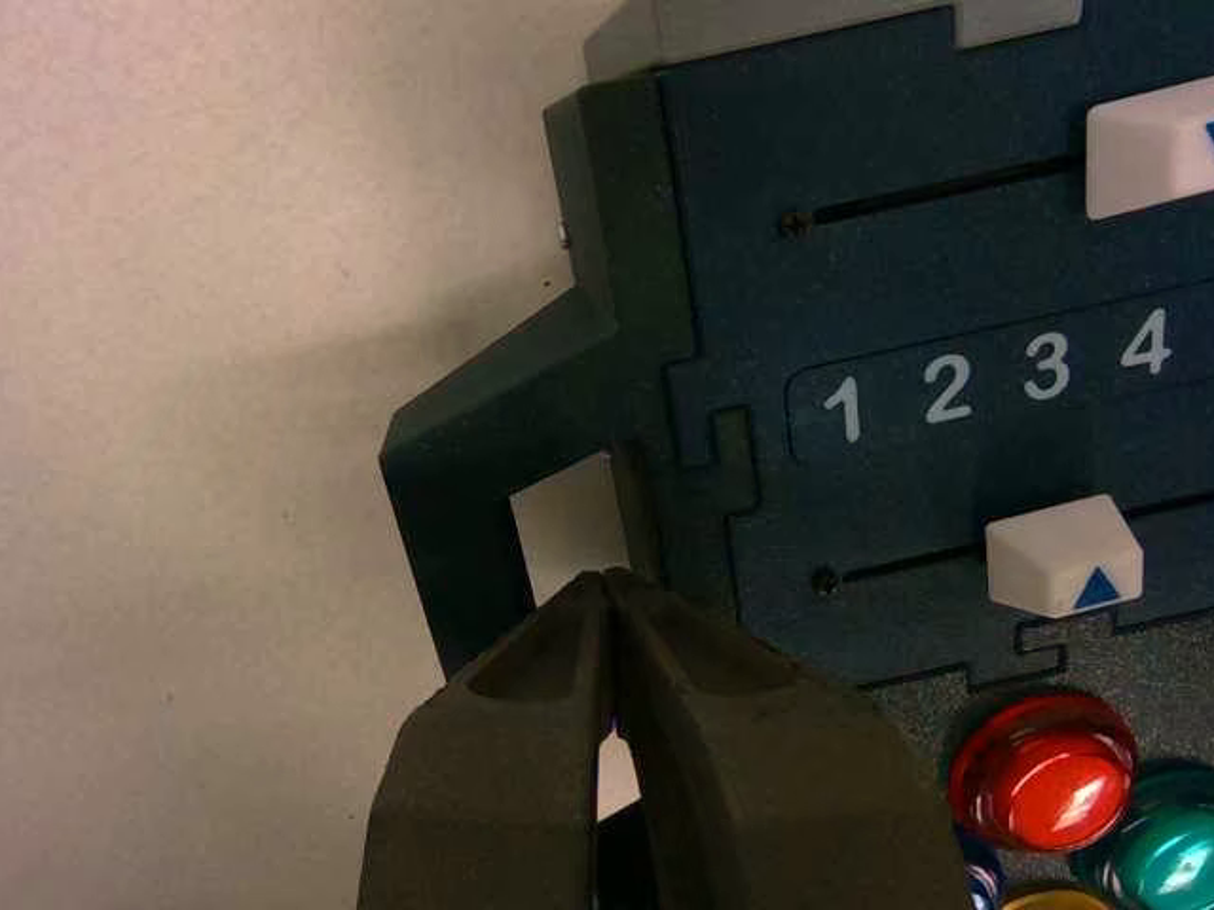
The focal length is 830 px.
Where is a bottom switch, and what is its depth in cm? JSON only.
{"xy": [1065, 554], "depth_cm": 11.1}
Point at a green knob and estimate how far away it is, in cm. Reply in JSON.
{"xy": [1171, 861], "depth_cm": 14.3}
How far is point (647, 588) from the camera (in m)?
0.125
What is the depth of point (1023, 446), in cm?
11.7
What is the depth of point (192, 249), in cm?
18.2
